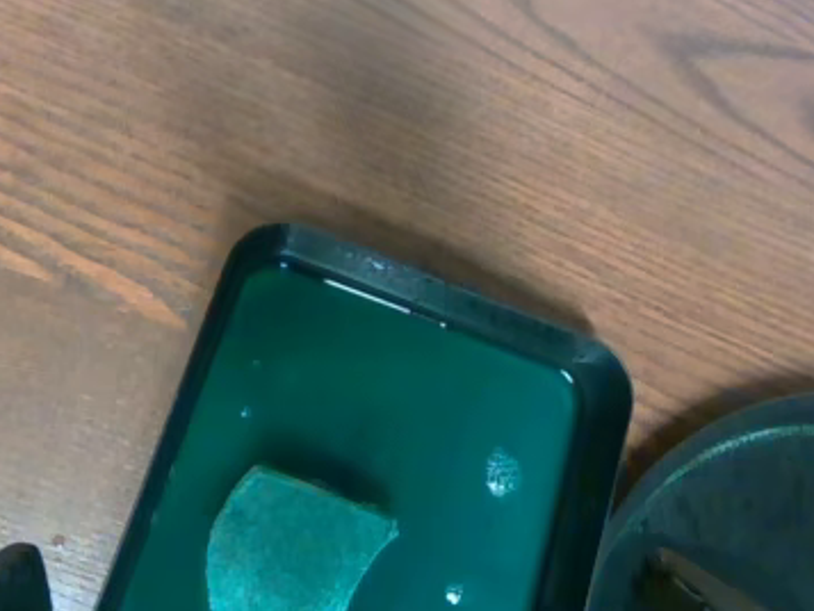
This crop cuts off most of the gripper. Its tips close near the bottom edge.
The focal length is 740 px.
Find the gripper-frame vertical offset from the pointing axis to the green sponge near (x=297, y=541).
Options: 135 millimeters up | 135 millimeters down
135 millimeters down
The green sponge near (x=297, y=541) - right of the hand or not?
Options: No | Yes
No
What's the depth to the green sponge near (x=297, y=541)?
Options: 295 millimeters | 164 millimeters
295 millimeters
